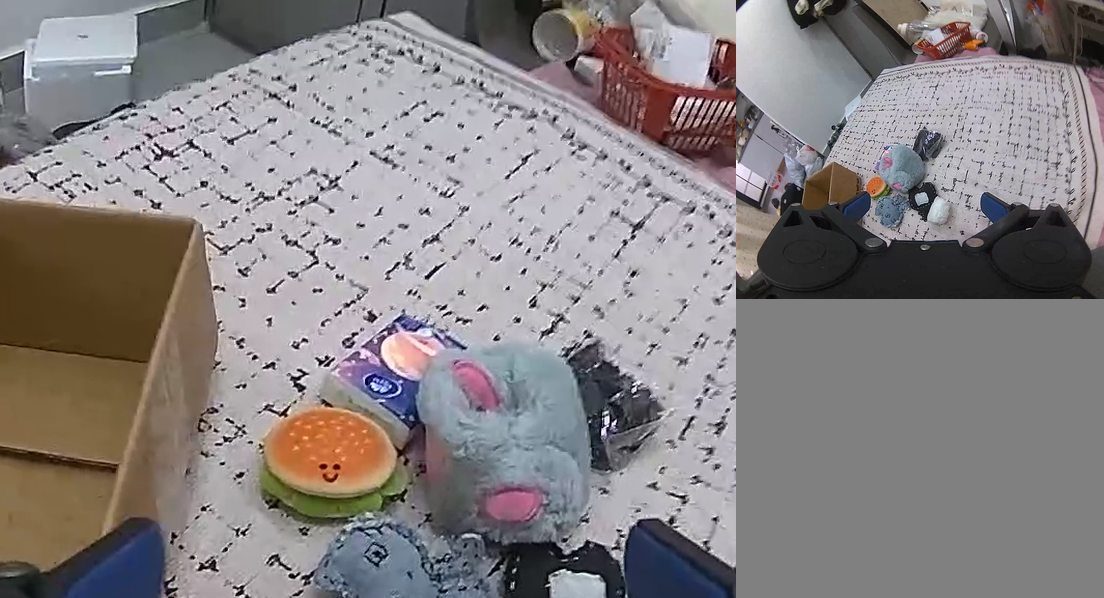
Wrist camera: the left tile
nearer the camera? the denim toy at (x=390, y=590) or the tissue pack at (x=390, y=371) The denim toy is nearer.
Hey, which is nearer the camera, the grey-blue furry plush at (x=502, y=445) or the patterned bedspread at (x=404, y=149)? Going with the grey-blue furry plush.
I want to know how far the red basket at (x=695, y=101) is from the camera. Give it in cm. The camera is 63.2 centimetres from the red basket at (x=695, y=101).
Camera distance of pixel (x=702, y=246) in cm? 53.5 centimetres or so.
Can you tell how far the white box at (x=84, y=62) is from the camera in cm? I'd estimate 123.4 centimetres.
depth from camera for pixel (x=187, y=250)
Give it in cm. It's 31.3 centimetres away.
